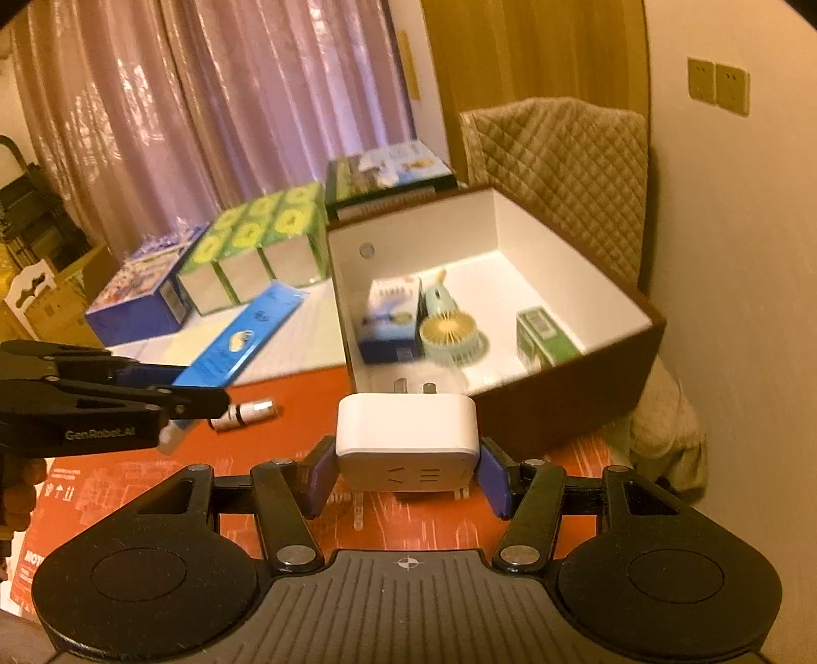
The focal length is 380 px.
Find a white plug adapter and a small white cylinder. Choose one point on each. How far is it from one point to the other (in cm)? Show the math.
White plug adapter: at (407, 436), depth ≈ 12.3 cm
Small white cylinder: at (247, 411), depth ≈ 40.3 cm
Difference in the image plane ≈ 18.4 cm
Depth difference = 40.3 - 12.3 = 28.0 cm
Straight-line distance = sqrt(difference in the image plane^2 + depth difference^2) = sqrt(18.4^2 + 28.0^2) = 33.5 cm
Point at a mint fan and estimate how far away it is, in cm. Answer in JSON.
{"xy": [452, 332], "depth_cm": 40.4}
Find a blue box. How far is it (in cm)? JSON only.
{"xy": [137, 296], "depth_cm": 53.7}
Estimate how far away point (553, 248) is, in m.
0.39
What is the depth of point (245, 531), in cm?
31.0
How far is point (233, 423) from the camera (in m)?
0.40
